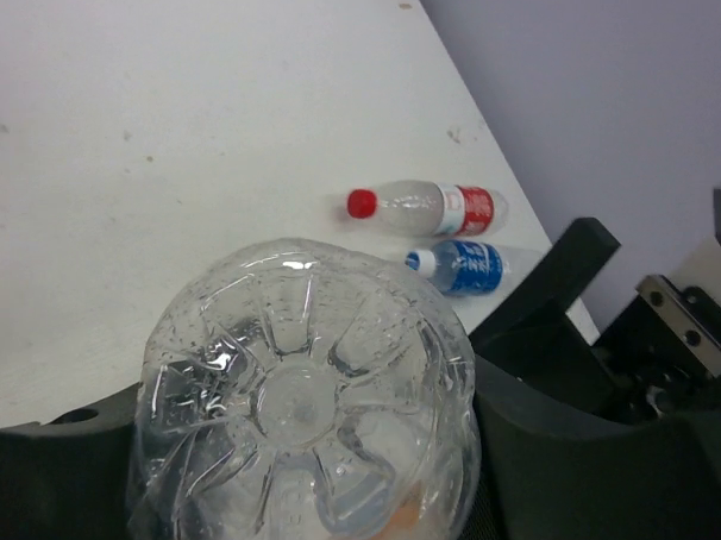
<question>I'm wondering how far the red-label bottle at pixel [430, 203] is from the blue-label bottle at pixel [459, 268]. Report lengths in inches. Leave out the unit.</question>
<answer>3.1</answer>
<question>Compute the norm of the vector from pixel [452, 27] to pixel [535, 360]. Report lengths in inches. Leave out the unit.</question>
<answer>28.5</answer>
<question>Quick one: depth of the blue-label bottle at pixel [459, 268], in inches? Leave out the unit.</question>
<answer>20.2</answer>
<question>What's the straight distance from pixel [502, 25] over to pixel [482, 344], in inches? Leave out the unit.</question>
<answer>27.1</answer>
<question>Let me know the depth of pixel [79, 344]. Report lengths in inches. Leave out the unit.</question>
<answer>13.4</answer>
